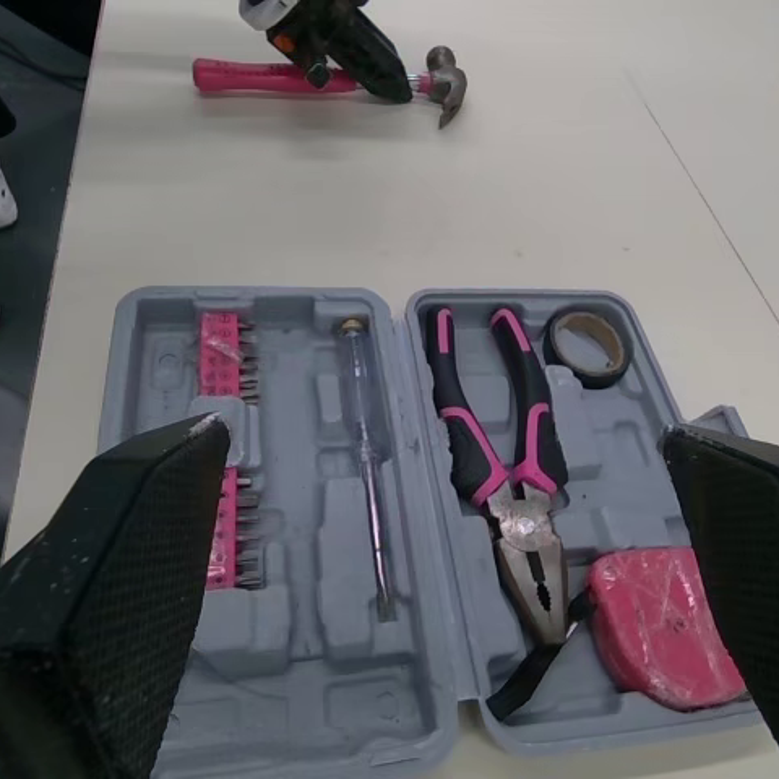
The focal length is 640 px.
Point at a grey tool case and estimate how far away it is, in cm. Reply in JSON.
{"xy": [309, 688], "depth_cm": 21.3}
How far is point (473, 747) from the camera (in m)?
0.22
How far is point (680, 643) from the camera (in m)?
0.22
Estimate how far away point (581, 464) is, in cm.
26.6
